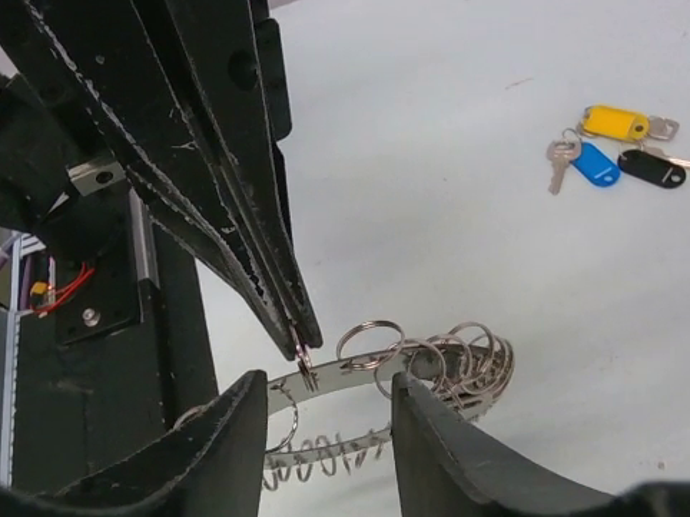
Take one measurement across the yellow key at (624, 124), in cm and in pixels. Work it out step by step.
Physical size ≈ 4.7 cm
Opposite edges: (584, 117), (647, 129)
Size in the image = √((647 − 584)² + (129 − 117)²) = 64 px
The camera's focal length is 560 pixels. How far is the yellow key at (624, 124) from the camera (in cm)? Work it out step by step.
Distance from the camera = focal length × physical size ÷ size in the image = 560 × 4.7 ÷ 64 = 41.1 cm
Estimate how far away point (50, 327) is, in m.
0.458
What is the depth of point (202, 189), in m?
0.150
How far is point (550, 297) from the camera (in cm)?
38.3
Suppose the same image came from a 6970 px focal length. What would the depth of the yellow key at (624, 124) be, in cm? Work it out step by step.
Distance from the camera = focal length × physical size ÷ size in the image = 6970 × 4.7 ÷ 64 = 511.9 cm
